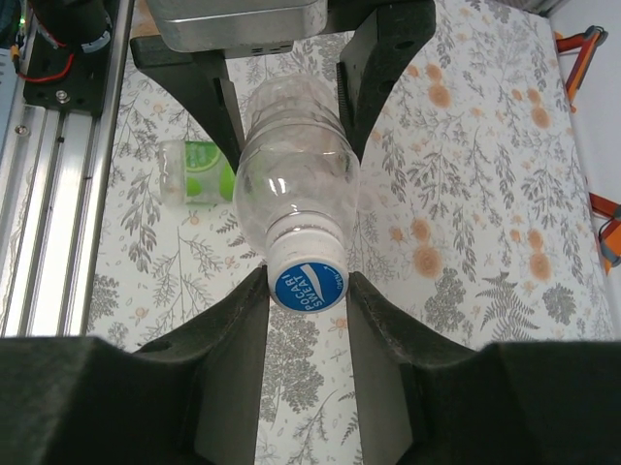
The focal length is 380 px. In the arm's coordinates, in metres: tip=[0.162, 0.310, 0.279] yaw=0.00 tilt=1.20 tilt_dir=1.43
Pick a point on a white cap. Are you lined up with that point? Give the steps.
White cap: at (307, 257)
Where the gripper would land, going straight down: (307, 279)
Gap right in the picture ≈ -0.008 m
Gap up in the picture ≈ 0.004 m
Picture right, in the arm's axes = (cos(yaw), sin(yaw)) = (cos(0.00), sin(0.00)) = (1.000, 0.000)
Picture up, in the arm's axes = (-sin(yaw), cos(yaw)) = (0.000, 1.000)
Move = gap right × picture right + gap up × picture up = -0.008 × (1.000, 0.000) + 0.004 × (0.000, 1.000) = (-0.008, 0.004) m
Target = tip + move = (0.162, 0.310) + (-0.008, 0.004) = (0.154, 0.314) m
Distance to move = √((-0.008)² + 0.004²) = 0.009 m
Lined up (within 0.02 m)? 0.009 < 0.02, so yes
